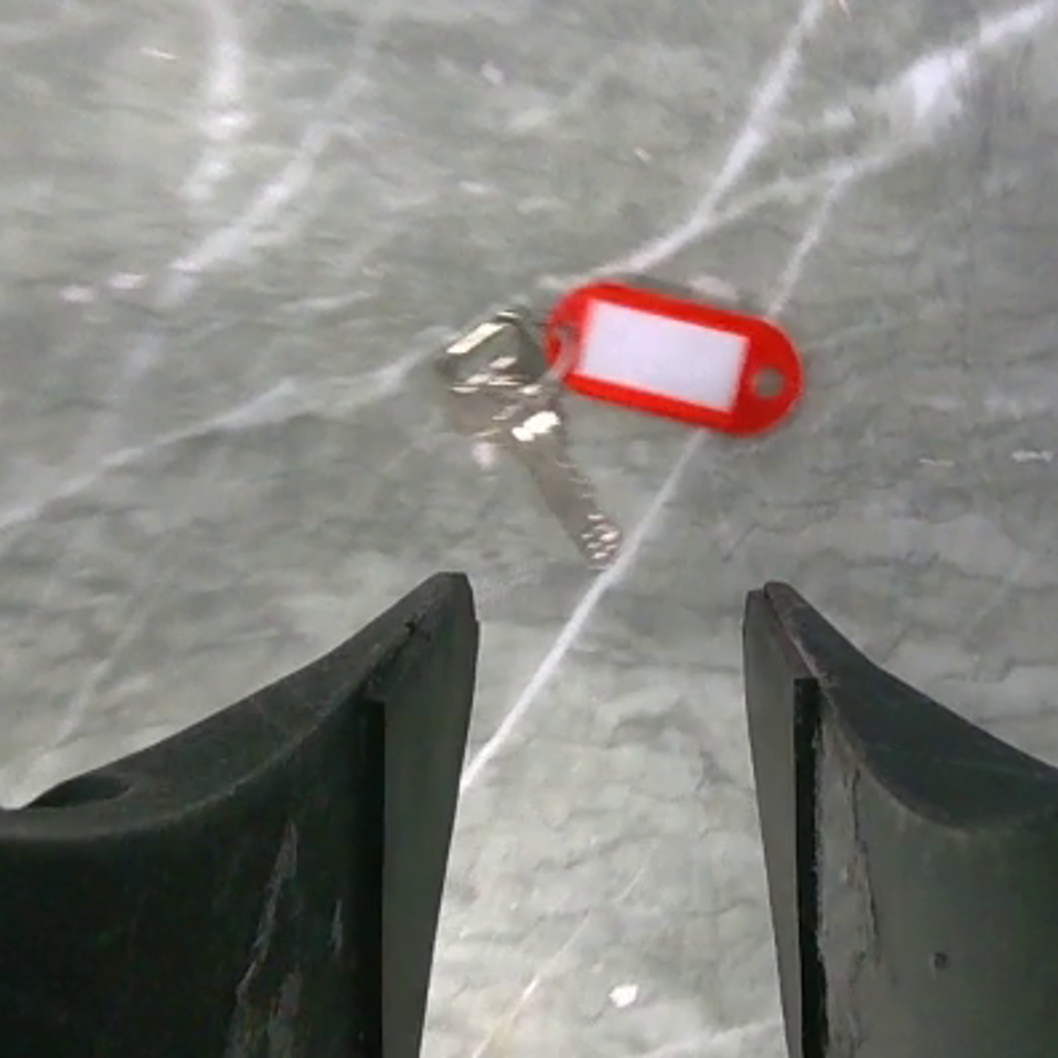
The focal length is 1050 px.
Would a 1 cm slot accommodate the red key widthwise?

no

How long is the red key physically? A rough figure will do.

approximately 5 cm

Give me the depth of the red key. A rough figure will do.

approximately 20 cm

